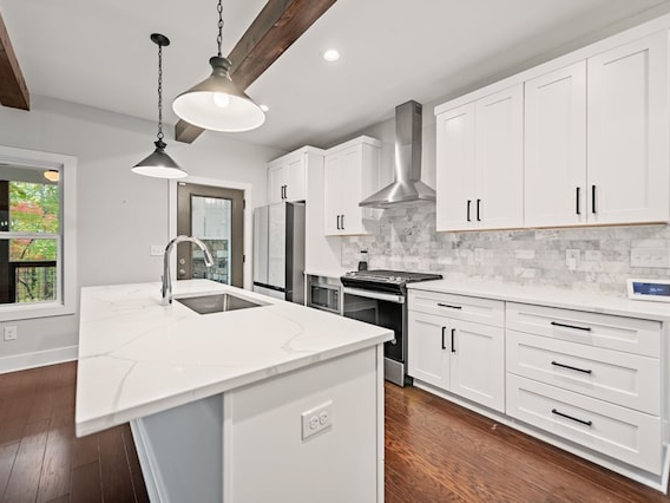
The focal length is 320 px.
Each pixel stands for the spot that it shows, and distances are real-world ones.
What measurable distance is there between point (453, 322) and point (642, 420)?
42.5 inches

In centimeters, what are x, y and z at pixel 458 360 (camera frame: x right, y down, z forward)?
(92, 82, 249)

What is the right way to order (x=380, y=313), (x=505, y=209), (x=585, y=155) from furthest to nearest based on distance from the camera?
(x=380, y=313), (x=505, y=209), (x=585, y=155)

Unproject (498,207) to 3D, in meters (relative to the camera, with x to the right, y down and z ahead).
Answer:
(1.26, -0.34, 2.57)

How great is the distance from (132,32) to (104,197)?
1.86 meters

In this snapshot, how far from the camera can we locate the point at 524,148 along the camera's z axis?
7.94 feet

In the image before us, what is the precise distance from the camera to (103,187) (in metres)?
3.35

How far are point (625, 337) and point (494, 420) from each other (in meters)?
1.00

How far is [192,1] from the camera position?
1920mm

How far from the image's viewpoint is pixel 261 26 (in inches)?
78.1

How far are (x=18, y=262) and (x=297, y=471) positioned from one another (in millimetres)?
3766

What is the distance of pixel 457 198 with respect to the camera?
282cm

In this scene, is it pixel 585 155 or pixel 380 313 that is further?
pixel 380 313

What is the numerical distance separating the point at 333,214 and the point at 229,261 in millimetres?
1571

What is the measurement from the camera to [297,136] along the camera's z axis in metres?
4.29

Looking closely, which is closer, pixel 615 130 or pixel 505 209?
pixel 615 130

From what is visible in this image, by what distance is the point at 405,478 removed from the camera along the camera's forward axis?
1.74 meters

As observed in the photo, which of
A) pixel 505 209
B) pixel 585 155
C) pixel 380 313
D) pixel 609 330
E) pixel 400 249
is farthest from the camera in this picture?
pixel 400 249

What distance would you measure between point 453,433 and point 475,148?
213 centimetres

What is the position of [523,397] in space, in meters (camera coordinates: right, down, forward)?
(1.20, 0.94, 2.15)

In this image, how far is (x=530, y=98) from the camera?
2372 mm

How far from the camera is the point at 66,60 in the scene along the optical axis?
248cm

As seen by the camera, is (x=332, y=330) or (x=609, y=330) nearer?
(x=332, y=330)
